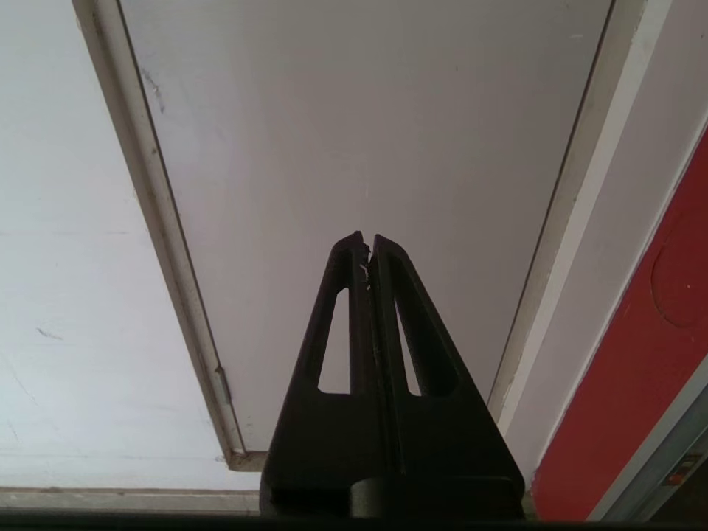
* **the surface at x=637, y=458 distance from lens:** 66.9 cm
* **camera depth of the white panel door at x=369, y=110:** 56.1 cm
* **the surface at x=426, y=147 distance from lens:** 59.2 cm
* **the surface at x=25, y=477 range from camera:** 107.2 cm
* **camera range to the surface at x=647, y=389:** 64.5 cm
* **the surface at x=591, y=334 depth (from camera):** 75.6 cm
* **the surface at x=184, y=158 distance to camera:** 59.5 cm
